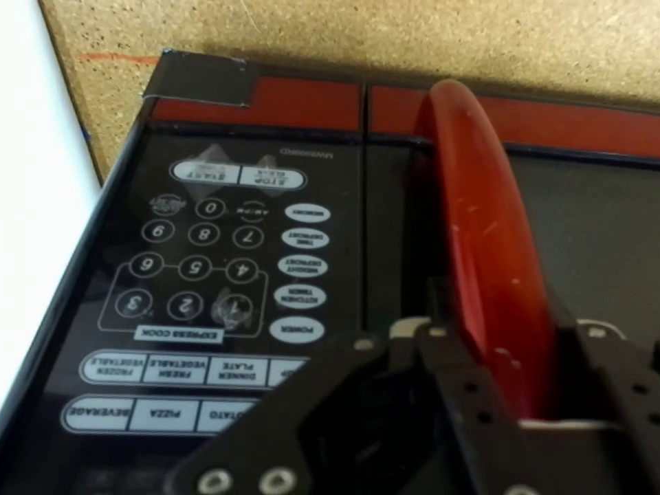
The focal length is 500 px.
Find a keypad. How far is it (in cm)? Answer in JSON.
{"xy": [196, 267], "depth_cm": 17.1}
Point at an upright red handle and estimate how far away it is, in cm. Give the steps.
Location: (485, 223)
Edge pixels: (450, 258), (533, 241)
Apparent span = sqrt((533 - 450)^2 + (258 - 241)^2) = 85 px
Physical span: about 2.5 cm
Distance from the camera = focal length * physical span / apparent span = 500 * 2.5 / 85 = 14.7 cm
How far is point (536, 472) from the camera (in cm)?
7.5
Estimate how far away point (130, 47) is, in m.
0.27
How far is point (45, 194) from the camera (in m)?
0.34
